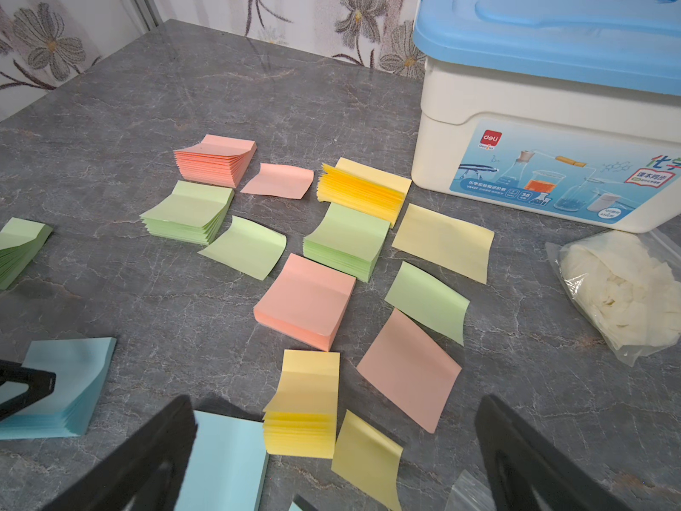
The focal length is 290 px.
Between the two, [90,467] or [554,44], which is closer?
[554,44]

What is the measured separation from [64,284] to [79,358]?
96 mm

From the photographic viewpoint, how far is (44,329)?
11.67 inches

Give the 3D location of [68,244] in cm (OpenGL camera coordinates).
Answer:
(-34.0, 1.3, -35.0)

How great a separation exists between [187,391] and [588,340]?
388 mm

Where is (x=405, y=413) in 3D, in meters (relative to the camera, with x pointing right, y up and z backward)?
(0.056, -0.126, -0.251)

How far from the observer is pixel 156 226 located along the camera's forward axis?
1.120 ft

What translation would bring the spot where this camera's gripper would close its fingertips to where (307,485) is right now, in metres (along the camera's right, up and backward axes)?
(-0.025, -0.123, -0.137)

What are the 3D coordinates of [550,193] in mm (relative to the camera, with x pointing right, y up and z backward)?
(231, 63, -321)

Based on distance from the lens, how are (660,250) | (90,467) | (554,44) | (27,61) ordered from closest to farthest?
(554,44) → (90,467) → (660,250) → (27,61)

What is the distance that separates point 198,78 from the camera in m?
0.54

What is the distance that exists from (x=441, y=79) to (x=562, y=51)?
85mm

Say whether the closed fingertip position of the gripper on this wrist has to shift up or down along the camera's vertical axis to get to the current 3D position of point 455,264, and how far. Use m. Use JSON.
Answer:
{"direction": "up", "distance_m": 0.039}

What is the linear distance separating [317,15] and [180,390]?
58.6cm

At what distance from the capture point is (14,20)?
46.5cm

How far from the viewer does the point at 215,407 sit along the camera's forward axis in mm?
261

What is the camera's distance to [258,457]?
232 millimetres

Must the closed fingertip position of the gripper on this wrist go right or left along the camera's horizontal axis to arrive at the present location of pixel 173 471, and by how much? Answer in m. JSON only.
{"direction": "left", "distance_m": 0.049}

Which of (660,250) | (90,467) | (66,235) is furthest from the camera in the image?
(66,235)

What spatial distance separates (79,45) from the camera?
551mm

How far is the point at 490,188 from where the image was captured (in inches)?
13.26

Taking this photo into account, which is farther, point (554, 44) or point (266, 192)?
point (266, 192)

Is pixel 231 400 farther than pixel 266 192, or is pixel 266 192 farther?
pixel 266 192

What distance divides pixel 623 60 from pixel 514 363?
237 millimetres

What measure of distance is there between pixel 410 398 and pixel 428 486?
0.06m

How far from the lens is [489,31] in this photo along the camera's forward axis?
0.722ft

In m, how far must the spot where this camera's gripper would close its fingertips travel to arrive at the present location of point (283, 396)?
0.17
